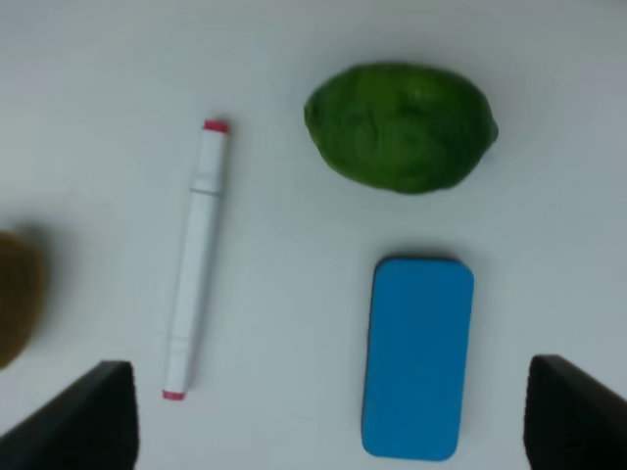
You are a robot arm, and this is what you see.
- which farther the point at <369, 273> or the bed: bed not found
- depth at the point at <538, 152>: 0.312 metres
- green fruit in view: Y
